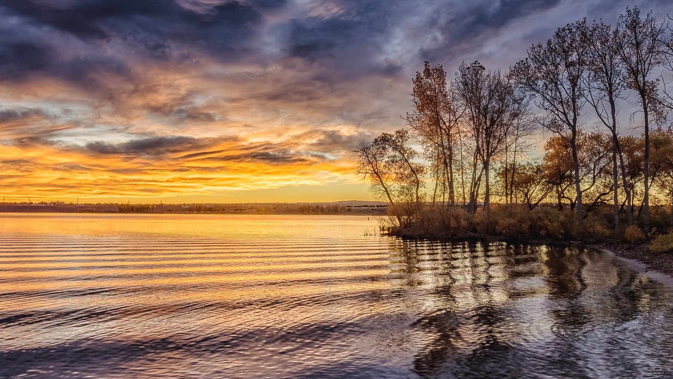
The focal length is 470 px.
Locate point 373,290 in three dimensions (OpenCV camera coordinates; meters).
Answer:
(1.20, 3.26, 15.24)

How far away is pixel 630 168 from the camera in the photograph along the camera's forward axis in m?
48.1

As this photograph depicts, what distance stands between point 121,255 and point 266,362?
22359mm

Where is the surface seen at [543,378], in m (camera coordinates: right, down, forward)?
(3.14, 2.87, 7.13)

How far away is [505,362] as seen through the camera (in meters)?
7.87

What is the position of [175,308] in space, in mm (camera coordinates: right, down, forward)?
(-4220, 3117, 12347)

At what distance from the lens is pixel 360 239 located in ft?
140

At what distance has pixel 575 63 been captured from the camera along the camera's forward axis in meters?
39.3

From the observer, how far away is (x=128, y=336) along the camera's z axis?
946 cm

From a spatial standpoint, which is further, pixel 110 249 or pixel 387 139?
pixel 387 139

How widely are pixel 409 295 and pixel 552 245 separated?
84.4 feet

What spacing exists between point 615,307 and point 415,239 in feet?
102

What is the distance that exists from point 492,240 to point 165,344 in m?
35.7

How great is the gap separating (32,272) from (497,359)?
1906 cm

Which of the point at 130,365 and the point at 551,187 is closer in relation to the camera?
the point at 130,365

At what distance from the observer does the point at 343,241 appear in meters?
40.6

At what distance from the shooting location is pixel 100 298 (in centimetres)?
1376

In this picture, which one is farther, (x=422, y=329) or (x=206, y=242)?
(x=206, y=242)

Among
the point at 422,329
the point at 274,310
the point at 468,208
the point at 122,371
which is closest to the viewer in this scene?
the point at 122,371

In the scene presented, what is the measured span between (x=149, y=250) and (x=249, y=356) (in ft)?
80.1

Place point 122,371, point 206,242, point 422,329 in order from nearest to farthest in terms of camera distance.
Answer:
point 122,371, point 422,329, point 206,242

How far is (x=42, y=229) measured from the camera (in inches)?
2269

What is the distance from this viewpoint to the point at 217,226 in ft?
246
